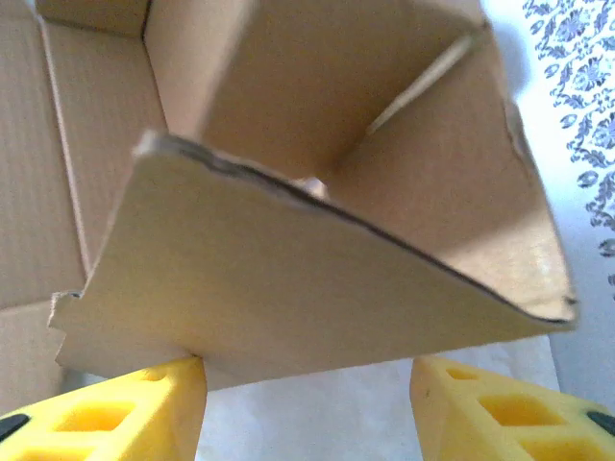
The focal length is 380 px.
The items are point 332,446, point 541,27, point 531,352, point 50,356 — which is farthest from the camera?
point 541,27

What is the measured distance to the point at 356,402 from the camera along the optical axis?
0.189 meters

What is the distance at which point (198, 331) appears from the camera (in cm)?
8.2

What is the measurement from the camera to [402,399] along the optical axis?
0.202 meters

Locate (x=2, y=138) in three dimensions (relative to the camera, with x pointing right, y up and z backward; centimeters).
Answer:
(-13.3, 4.2, -16.3)

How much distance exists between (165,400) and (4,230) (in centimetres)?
13.0

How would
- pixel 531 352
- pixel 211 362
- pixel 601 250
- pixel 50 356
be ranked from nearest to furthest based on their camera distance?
1. pixel 211 362
2. pixel 50 356
3. pixel 531 352
4. pixel 601 250

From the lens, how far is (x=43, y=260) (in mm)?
153

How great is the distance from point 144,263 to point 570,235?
338mm

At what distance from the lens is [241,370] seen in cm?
10.0

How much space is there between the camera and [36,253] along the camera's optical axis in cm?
15.3

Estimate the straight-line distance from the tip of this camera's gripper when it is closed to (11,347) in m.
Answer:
0.120

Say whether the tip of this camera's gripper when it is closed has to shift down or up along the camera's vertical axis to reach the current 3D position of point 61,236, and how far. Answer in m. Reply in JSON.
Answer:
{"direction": "up", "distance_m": 0.034}

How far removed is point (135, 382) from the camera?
0.250 feet

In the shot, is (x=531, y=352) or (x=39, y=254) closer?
(x=39, y=254)

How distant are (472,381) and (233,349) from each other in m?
0.052

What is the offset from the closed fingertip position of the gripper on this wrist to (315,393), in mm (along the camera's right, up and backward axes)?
(3, -42, -89)

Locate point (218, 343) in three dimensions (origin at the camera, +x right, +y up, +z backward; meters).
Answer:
(-0.020, -0.025, -0.086)

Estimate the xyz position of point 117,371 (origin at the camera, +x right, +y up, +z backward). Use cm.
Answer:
(-6.6, -4.7, -13.0)

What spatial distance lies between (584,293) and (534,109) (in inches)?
7.02

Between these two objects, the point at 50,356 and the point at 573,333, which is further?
the point at 573,333

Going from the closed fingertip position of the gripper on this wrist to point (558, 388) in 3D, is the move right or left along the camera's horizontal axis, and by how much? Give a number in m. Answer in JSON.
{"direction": "right", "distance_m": 0.173}

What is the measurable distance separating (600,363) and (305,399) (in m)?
0.225

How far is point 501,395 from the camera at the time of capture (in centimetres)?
7.1

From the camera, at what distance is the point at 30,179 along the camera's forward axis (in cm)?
16.2

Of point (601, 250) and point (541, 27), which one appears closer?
point (601, 250)

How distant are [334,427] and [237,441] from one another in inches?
1.87
